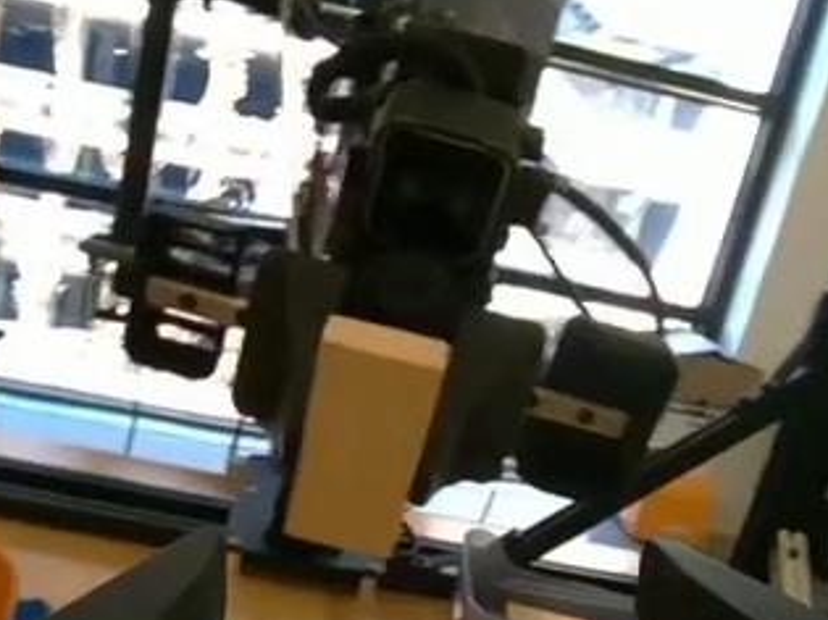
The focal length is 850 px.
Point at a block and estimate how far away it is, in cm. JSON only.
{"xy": [382, 363], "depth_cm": 25.4}
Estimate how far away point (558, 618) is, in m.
0.58
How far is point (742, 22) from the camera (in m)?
3.06
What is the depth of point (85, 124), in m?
3.04
